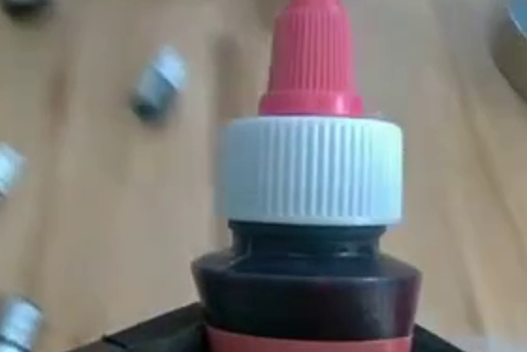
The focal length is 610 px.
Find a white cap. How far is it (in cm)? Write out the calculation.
Location: (309, 170)
Opposite edges: (217, 170), (401, 170)
Size in the image = 401 − 217 = 184 px
Real size ≈ 2.7 cm
Distance from the camera = focal length × real size / size in the image = 610 × 2.7 / 184 = 9.0 cm
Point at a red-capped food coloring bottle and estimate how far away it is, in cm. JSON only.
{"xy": [309, 298], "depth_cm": 7.6}
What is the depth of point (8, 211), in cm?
33.6
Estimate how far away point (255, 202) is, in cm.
8.4
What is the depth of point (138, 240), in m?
0.326
